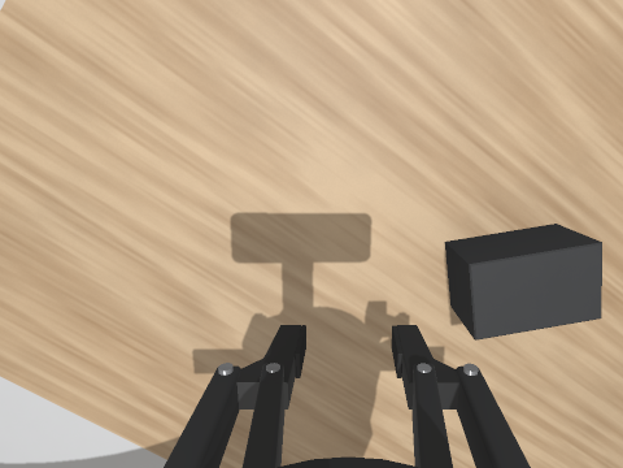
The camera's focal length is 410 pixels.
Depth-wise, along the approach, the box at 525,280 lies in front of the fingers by 4 cm.
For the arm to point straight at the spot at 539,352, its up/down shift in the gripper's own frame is 6 cm down.
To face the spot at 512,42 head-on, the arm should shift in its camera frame up.
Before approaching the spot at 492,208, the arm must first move 8 cm to the right and 4 cm up.
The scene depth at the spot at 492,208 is 24 cm.
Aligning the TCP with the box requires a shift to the right.
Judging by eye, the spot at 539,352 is 26 cm from the camera.
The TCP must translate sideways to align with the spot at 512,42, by 9 cm to the right.
